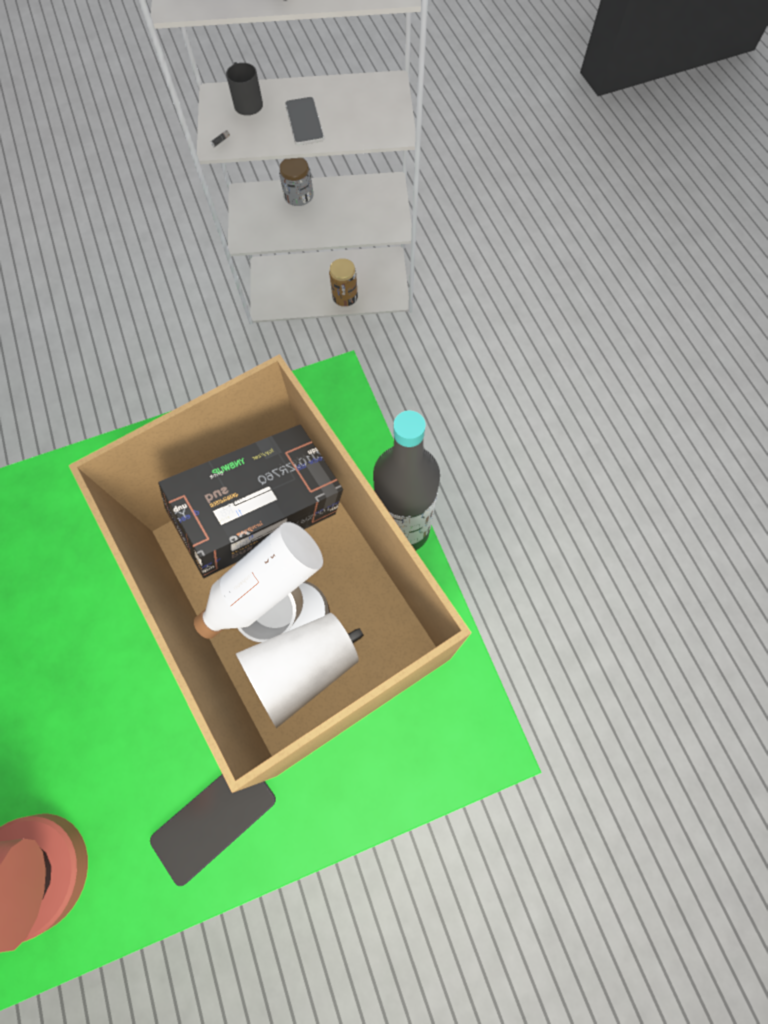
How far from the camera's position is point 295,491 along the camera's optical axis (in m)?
0.674

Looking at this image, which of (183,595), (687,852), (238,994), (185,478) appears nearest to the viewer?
(185,478)

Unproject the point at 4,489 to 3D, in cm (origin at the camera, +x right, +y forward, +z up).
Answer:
(-55.5, 87.4, 3.3)

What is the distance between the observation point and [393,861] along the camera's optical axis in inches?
55.40

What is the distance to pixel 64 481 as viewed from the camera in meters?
0.877

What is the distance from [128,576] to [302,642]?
0.188 meters

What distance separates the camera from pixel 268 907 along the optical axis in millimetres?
1377

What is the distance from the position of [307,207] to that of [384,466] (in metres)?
1.386

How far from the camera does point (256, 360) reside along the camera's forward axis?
1.900 meters

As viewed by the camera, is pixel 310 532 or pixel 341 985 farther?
pixel 341 985

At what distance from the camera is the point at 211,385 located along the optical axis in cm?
186.9

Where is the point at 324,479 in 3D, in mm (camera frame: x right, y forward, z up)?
(-69, 688, 37)

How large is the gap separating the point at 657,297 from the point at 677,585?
974 millimetres

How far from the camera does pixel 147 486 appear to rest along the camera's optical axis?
74.7 centimetres

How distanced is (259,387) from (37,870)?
56.9cm

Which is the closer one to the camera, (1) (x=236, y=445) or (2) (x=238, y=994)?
(1) (x=236, y=445)

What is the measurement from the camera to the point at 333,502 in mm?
705
